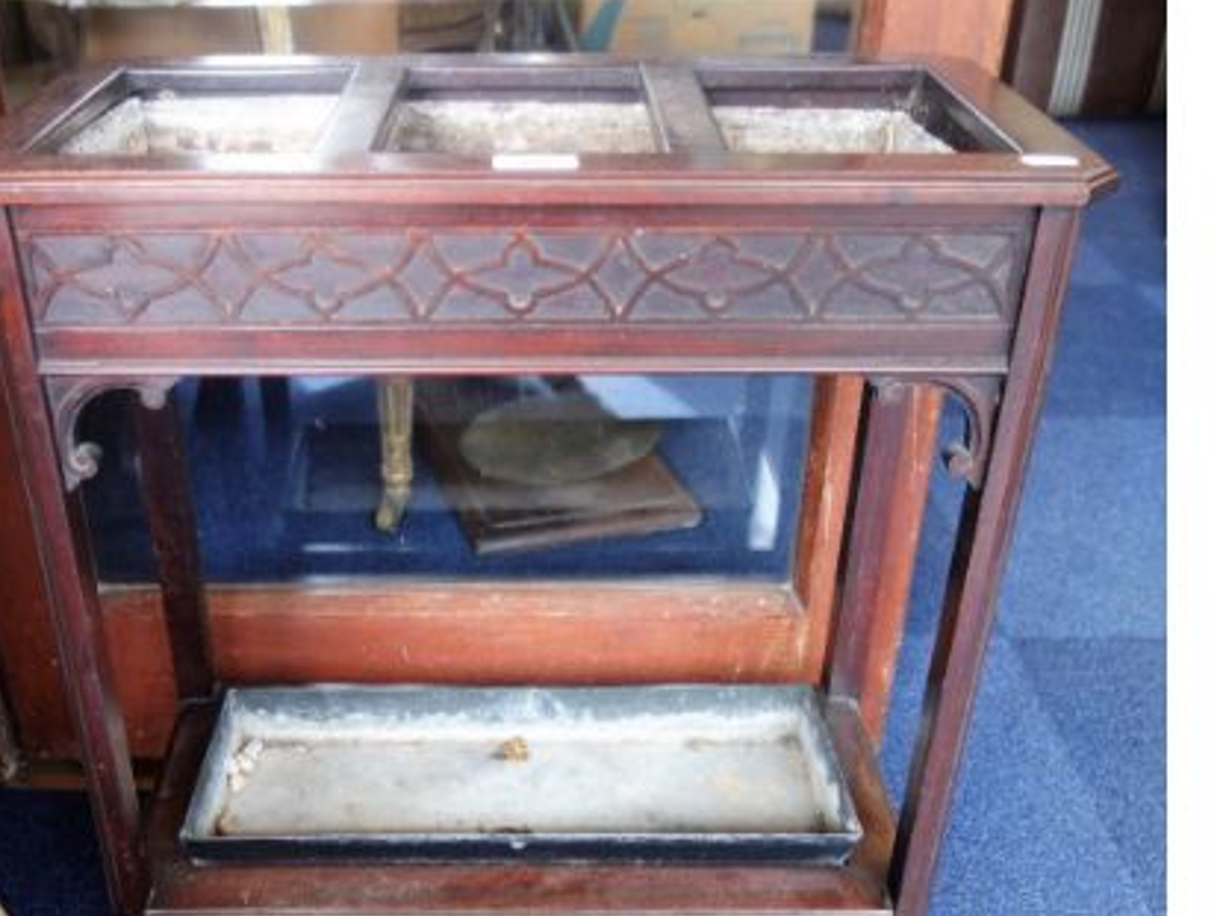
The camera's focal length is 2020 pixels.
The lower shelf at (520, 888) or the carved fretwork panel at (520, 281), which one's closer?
The nearer one is the carved fretwork panel.

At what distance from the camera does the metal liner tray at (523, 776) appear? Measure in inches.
Approximately 61.7 inches.

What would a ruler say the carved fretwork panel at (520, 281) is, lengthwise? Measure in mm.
Approximately 580 millimeters.

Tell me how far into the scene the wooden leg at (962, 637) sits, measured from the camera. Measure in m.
That's 1.315 meters.

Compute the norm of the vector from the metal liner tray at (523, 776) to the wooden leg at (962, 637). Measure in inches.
Approximately 15.8 inches.

